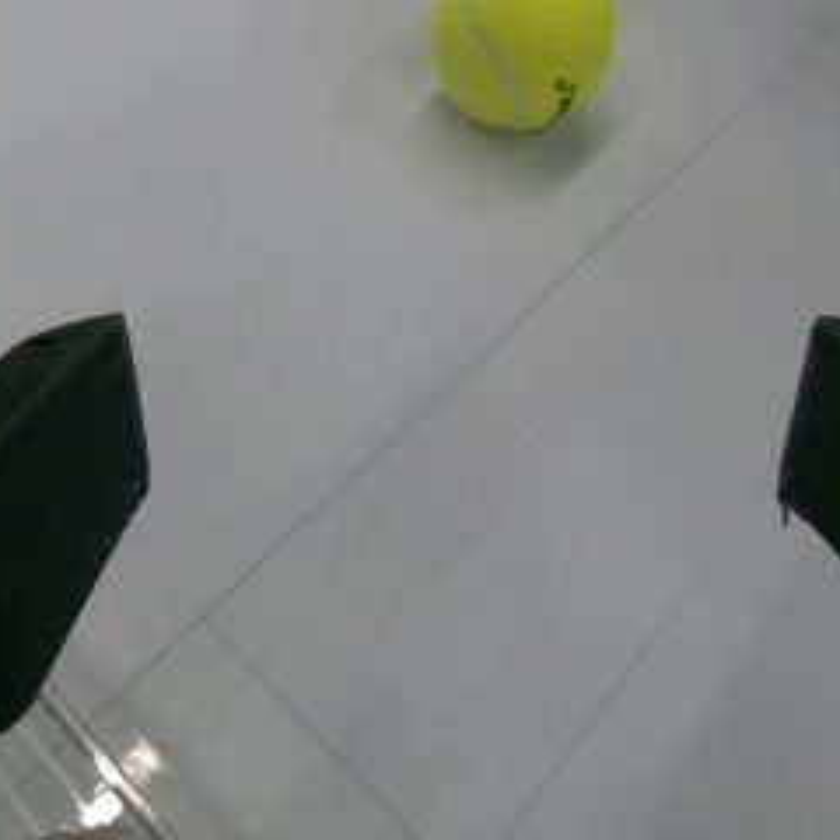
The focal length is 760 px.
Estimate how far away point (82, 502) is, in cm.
8.3
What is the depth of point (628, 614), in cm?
20.5
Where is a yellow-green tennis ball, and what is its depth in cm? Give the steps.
Location: (523, 50)
Edges: (435, 64), (607, 64)
Span in the image = 607 - 435 = 172 px
Physical span ≈ 6.0 cm
Depth = focal length × physical span / span in the image = 760 × 6.0 / 172 = 26.5 cm
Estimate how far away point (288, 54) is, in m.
0.313
